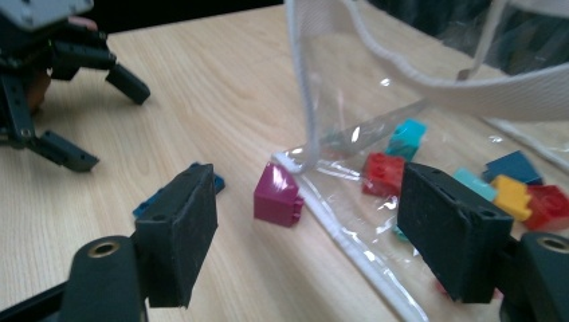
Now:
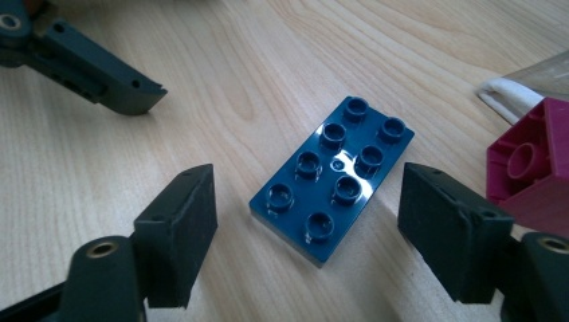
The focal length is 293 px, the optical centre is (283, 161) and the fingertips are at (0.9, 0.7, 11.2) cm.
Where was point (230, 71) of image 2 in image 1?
[140, 148]
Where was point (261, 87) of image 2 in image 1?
[156, 157]
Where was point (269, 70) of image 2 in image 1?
[163, 148]
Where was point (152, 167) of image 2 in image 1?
[87, 198]
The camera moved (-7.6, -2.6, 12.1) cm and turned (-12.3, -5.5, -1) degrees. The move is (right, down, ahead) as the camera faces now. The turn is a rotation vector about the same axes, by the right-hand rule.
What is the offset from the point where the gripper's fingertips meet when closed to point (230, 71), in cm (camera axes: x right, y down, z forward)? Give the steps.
Match in image 1: (140, 148)
Lens distortion: small
Without the rotation = (140, 148) rotated by (12.3, 5.5, 1) degrees = (170, 83)
Disparity in x = 170 - 230 = -60 px
Pixels from centre = 170 - 283 = -113 px
Depth = (focal length * move right - pixels from centre * move ahead) / disparity = (293 * (-7.6) - (-113) * 12.1) / (-60) = (-2226.8 - (-1367.3)) / (-60) = -859.5 / (-60) = 14.3 cm
Right of the camera = (x - centre x) * depth / focal length = (230 - 283) * 14.3 / 293 = -2.6 cm
Down from the camera = (y - centre y) * depth / focal length = (71 - 161) * 14.3 / 293 = -4.4 cm
From the fingertips = (right, down, depth) - fingertips = (-2.6, -4.4, 14.3) - (0.9, 0.7, 11.2) = (-3.5, -5.1, 3.1) cm
Would the fingertips close on that exact spot? no
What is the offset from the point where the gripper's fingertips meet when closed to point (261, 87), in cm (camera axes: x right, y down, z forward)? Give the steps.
Match in image 1: (156, 157)
Lens distortion: small
Without the rotation = (156, 157) rotated by (12.3, 5.5, 1) degrees = (186, 92)
Disparity in x = 186 - 261 = -75 px
Pixels from centre = 186 - 283 = -97 px
Depth = (focal length * move right - pixels from centre * move ahead) / disparity = (293 * (-7.6) - (-97) * 12.1) / (-75) = (-2226.8 - (-1173.7)) / (-75) = -1053.1 / (-75) = 14.0 cm
Right of the camera = (x - centre x) * depth / focal length = (261 - 283) * 14.0 / 293 = -1.1 cm
Down from the camera = (y - centre y) * depth / focal length = (87 - 161) * 14.0 / 293 = -3.5 cm
From the fingertips = (right, down, depth) - fingertips = (-1.1, -3.5, 14.0) - (0.9, 0.7, 11.2) = (-2.0, -4.2, 2.8) cm
Would the fingertips close on that exact spot? no
